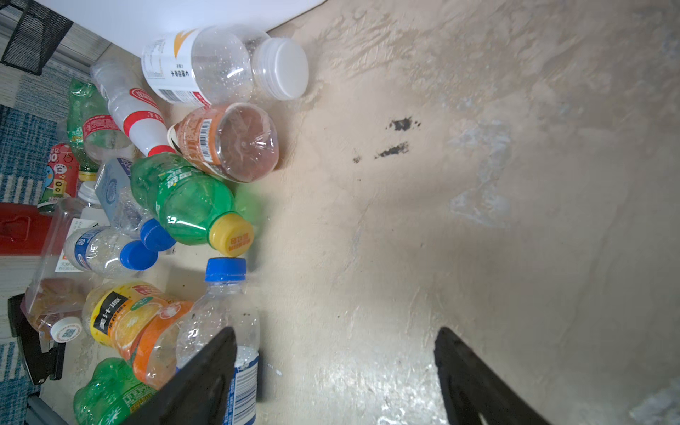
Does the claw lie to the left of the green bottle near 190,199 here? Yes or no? no
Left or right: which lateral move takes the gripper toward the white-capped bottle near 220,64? left
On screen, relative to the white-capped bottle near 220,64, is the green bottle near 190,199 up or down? down
